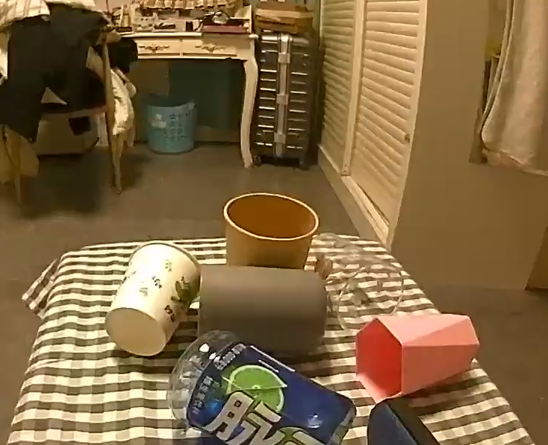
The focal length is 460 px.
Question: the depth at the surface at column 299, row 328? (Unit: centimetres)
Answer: It's about 35.6 cm away.

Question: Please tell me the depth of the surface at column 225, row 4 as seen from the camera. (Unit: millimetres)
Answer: That's 2322 mm.

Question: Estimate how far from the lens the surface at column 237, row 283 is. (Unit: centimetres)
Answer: Roughly 35.3 cm.

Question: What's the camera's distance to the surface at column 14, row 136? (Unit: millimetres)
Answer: The surface at column 14, row 136 sits about 1694 mm away.

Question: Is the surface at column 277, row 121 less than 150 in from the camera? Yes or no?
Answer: Yes.

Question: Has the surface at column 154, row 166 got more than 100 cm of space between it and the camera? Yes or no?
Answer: Yes.

